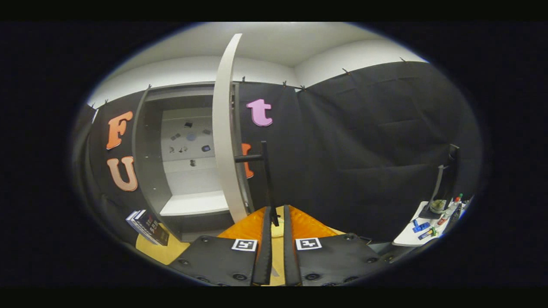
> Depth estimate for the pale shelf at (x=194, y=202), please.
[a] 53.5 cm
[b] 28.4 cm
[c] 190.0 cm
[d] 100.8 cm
[a]
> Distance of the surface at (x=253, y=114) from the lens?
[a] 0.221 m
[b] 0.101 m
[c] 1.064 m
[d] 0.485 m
[c]
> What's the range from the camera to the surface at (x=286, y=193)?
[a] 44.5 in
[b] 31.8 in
[a]
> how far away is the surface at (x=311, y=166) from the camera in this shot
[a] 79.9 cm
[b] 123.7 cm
[b]
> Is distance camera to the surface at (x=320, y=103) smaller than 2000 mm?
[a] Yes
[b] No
[a]
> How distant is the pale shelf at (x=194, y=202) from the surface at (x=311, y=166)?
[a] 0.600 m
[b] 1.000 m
[b]
